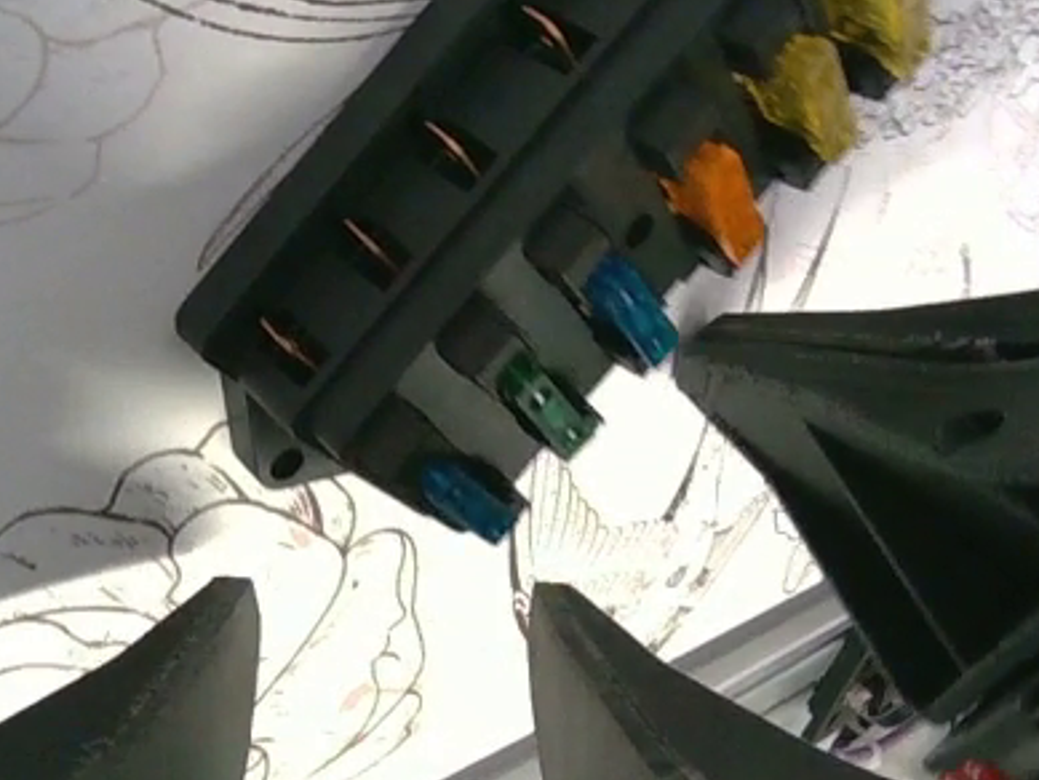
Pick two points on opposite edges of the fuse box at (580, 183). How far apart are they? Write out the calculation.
Actual size ≈ 4.8 cm
Edge pixels: (404, 35), (691, 276)
Size in pixels = √((691 − 404)² + (276 − 35)²) = 375 px
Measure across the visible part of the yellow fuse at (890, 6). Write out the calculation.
Actual size ≈ 1.1 cm
Edge pixels: (830, 15), (928, 2)
Size in pixels = √((928 − 830)² + (15 − 2)²) = 99 px
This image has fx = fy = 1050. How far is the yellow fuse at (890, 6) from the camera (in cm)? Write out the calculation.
Depth = focal length × actual size / size in pixels = 1050 × 1.1 / 99 = 11.7 cm
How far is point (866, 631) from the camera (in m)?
0.186
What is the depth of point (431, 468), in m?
0.128
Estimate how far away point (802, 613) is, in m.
0.362
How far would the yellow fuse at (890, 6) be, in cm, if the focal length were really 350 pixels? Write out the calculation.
Depth = focal length × actual size / size in pixels = 350 × 1.1 / 99 = 3.9 cm
